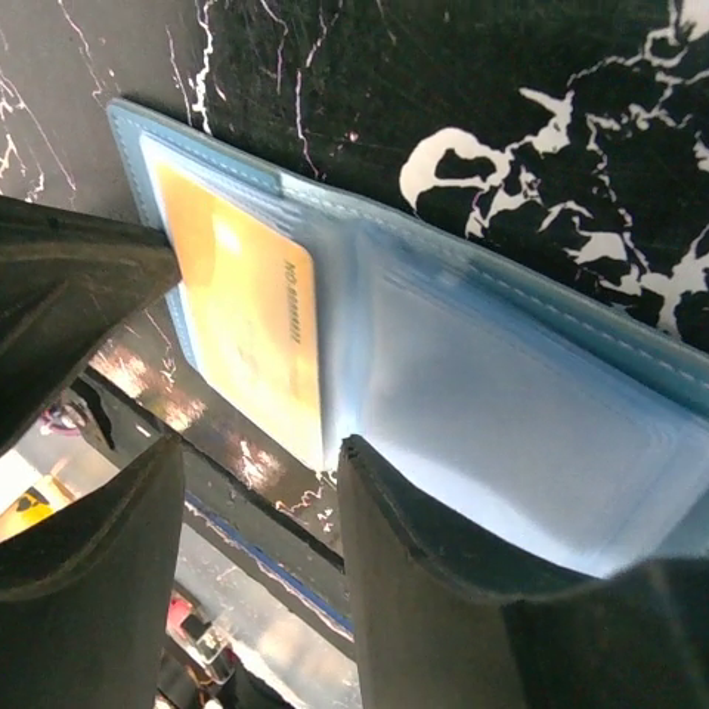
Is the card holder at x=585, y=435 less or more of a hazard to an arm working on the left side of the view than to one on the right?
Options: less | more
less

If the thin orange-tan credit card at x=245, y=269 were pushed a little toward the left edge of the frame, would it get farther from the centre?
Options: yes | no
yes

